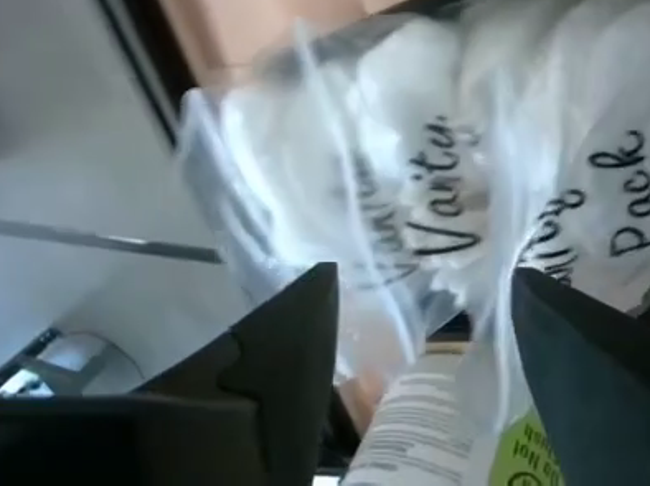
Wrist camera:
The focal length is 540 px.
the white crinkly packet at 505,165 position wrt fingertips = Right by 0.7 inches / up by 0.8 inches / forward by 0.7 inches.
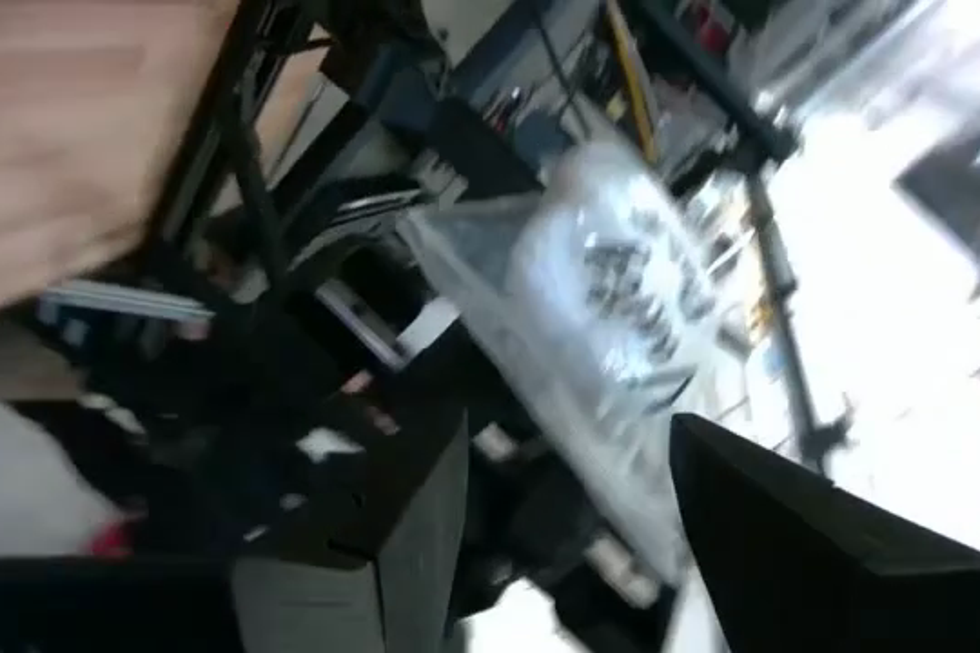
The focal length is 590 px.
the bag at 612,309 position wrt fingertips = Right by 0.4 inches / up by 0.6 inches / forward by 1.1 inches.
